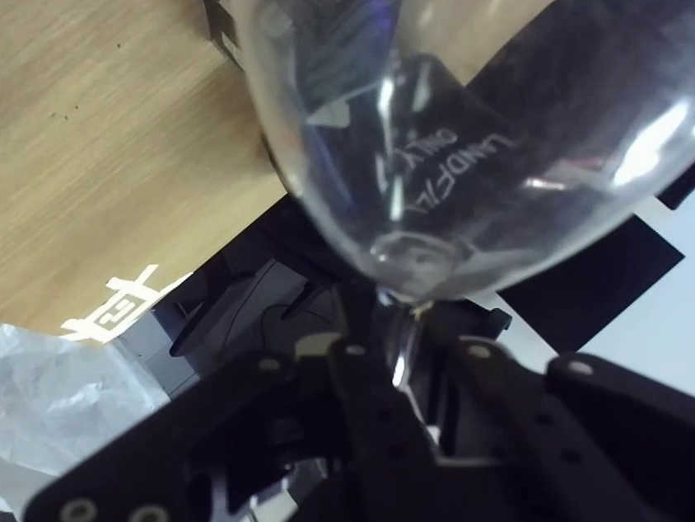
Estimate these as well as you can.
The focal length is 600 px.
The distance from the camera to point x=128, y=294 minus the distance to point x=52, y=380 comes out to -13.8 centimetres.
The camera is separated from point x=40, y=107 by 26.4 centimetres.
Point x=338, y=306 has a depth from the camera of 15.9 centimetres.
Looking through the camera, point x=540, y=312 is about 262.0 centimetres away.
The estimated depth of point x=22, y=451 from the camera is 62.2 centimetres.
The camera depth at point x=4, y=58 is 23.1 centimetres.
